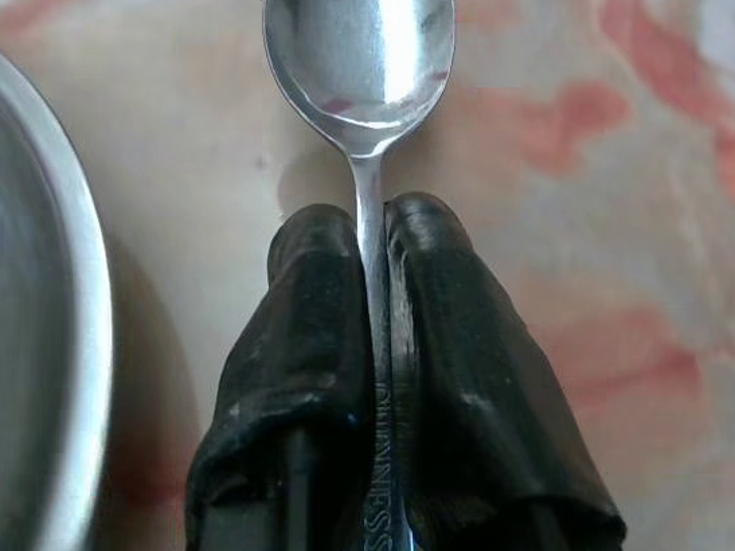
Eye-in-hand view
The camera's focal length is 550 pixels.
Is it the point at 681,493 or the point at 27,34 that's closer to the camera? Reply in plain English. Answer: That's the point at 681,493.
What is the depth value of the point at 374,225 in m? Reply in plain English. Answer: Its depth is about 0.112 m.
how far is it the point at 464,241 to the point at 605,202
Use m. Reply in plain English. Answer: Around 0.062 m, point to point.
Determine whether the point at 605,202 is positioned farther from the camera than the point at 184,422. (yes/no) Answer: Yes.
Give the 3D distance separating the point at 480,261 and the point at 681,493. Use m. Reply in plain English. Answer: It's about 0.063 m.
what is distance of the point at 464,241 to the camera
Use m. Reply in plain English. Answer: Somewhere near 0.086 m.
